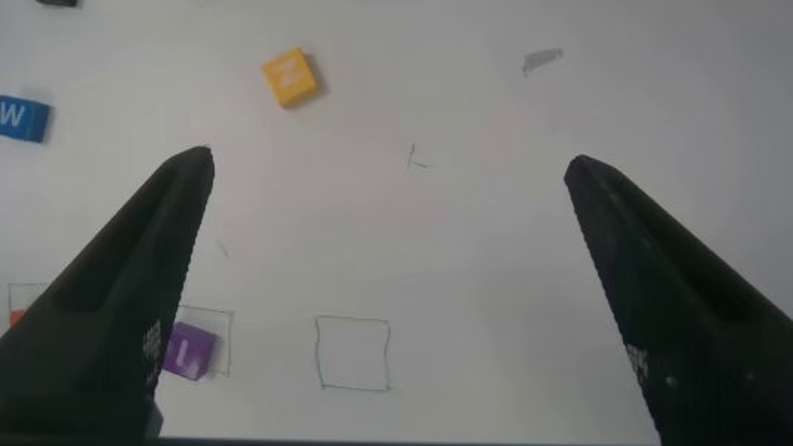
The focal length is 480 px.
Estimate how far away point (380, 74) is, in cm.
33.1
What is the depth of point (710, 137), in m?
0.305
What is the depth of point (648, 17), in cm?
31.4
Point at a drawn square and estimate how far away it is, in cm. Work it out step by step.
Location: (352, 340)
Edges: (317, 354), (386, 354)
Size in pixels = 386 − 317 = 69 px
True size ≈ 4.7 cm
Depth = focal length × true size ÷ size in pixels = 480 × 4.7 ÷ 69 = 32.7 cm
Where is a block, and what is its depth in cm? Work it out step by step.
Location: (21, 116)
Edges: (16, 139), (25, 100)
Size in pixels = √((25 − 16)² + (139 − 100)²) = 40 px
True size ≈ 2.9 cm
Depth = focal length × true size ÷ size in pixels = 480 × 2.9 ÷ 40 = 34.8 cm
